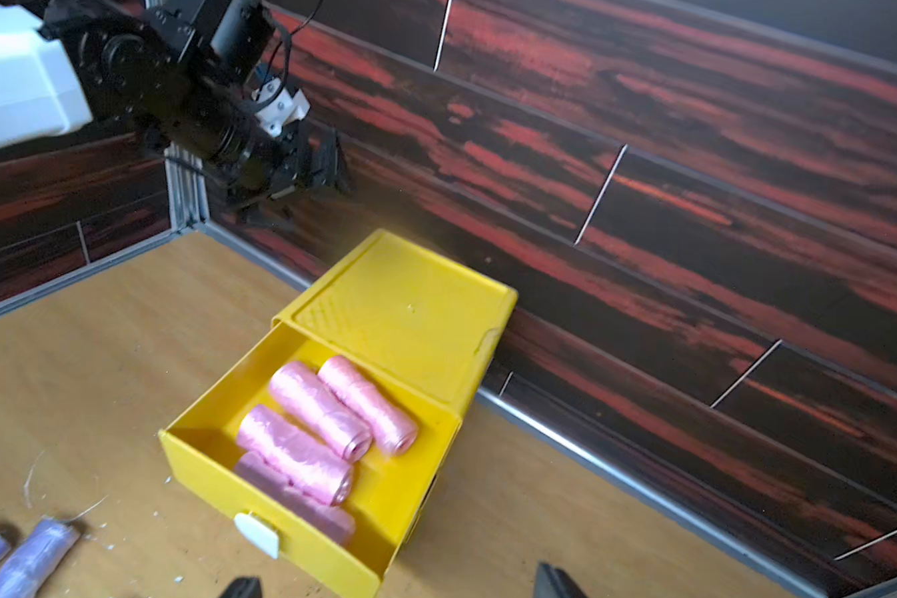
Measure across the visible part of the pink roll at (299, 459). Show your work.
Physical size ~ 10.3 cm
Edges: (244, 419), (347, 494)
Size in pixels = sqrt((347 - 244)**2 + (494 - 419)**2) = 127 px
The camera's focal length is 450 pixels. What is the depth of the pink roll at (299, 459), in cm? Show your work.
Depth = focal length * physical size / size in pixels = 450 * 10.3 / 127 = 36.5 cm
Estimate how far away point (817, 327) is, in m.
0.450
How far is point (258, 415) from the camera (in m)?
0.378
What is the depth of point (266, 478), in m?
0.348
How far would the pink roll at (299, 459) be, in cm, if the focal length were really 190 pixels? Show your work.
Depth = focal length * physical size / size in pixels = 190 * 10.3 / 127 = 15.4 cm
